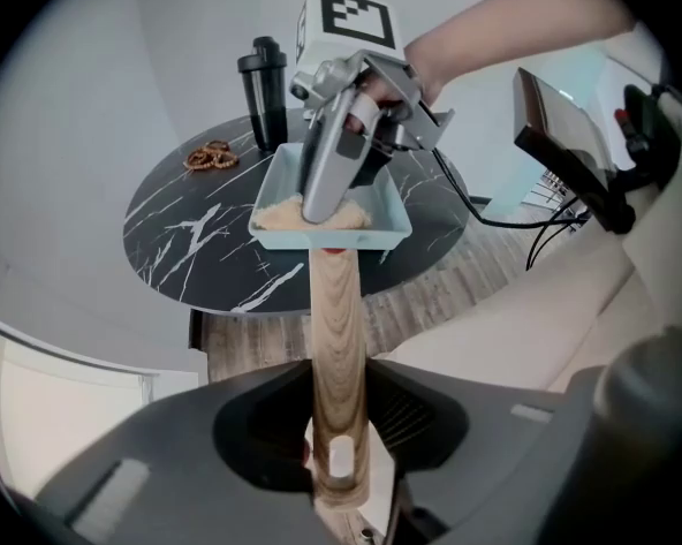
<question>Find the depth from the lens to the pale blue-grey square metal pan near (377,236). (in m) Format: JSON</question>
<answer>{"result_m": 0.16}</answer>
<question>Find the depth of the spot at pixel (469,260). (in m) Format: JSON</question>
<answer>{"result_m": 1.12}</answer>
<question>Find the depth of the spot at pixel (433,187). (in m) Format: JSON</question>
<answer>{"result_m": 0.28}</answer>
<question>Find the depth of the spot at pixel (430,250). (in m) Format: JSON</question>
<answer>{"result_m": 0.20}</answer>
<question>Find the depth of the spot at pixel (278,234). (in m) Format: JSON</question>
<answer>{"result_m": 0.15}</answer>
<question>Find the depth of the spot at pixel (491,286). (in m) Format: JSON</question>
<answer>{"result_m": 1.04}</answer>
